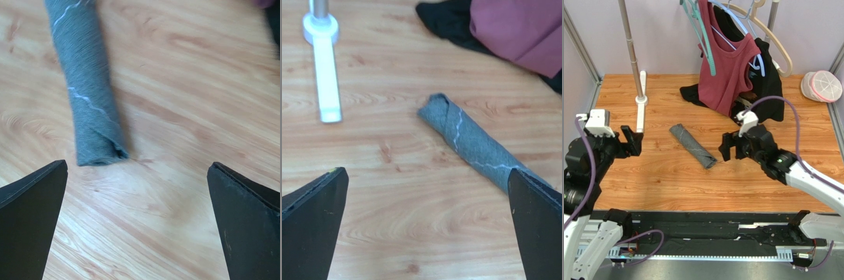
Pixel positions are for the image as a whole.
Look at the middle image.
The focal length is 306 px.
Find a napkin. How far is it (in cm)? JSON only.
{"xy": [470, 138], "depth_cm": 47.7}
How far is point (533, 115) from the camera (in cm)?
56.5
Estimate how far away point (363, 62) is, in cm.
53.5
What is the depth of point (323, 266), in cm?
11.5
